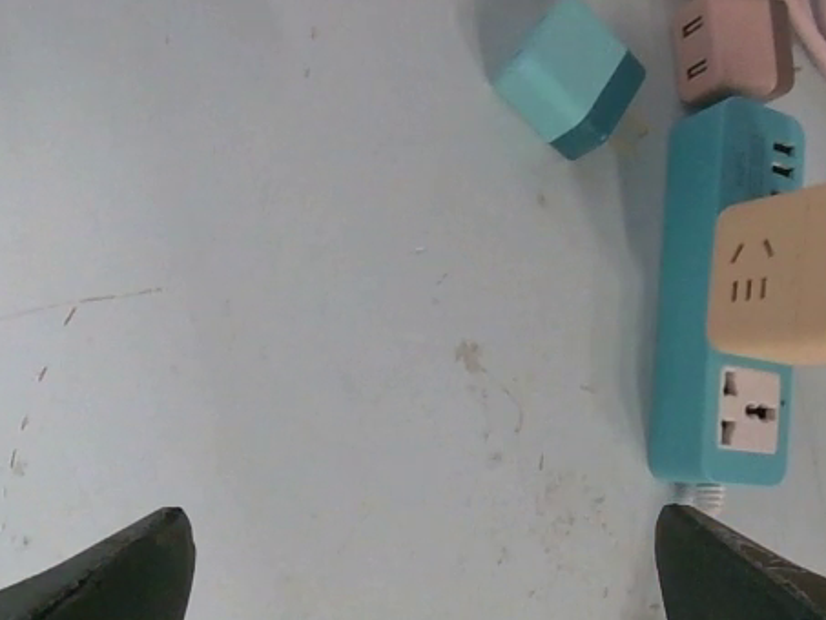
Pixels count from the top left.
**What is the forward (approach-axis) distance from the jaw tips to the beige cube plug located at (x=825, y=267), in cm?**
12.7 centimetres

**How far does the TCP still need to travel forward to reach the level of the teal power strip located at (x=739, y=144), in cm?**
21.0 centimetres

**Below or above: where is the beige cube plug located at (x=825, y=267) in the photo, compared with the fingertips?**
Above

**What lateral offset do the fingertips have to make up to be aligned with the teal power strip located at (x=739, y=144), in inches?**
Right: 5.0 inches

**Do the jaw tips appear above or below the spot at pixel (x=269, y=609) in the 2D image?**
Above

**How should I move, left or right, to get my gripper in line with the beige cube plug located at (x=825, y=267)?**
Right

